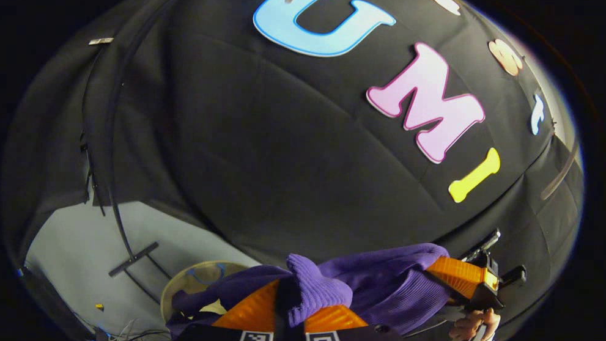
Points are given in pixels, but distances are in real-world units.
[request] Point (128, 186) to point (435, 117), how far? Answer in a sentence.
[reply] Going straight from point (128, 186) to point (435, 117) covers 128.1 cm.
[request] Find the real distance, not the image one, between point (435, 209) and point (421, 65). Answer in a sentence.
[reply] A straight line from point (435, 209) to point (421, 65) would be 50.0 cm long.
[request] Which sits further from the lens, point (128, 186) or point (421, 65)? Answer in a sentence.
[reply] Comparing point (128, 186) and point (421, 65), the more distant object is point (128, 186).
[request] If I'm looking through this camera, how far away is point (435, 117)? Answer in a sentence.
[reply] By my estimate, point (435, 117) is 43.5 cm from the camera.
